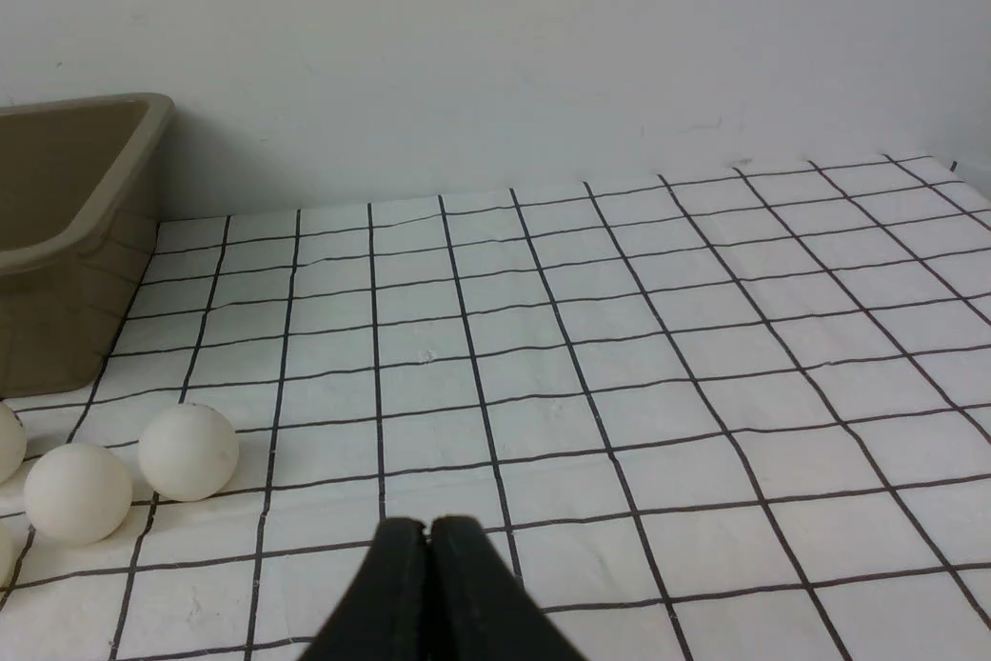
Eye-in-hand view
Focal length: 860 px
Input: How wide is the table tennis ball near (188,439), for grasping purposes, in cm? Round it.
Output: Around 4 cm across.
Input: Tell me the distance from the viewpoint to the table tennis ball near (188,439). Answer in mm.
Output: It's about 349 mm away.
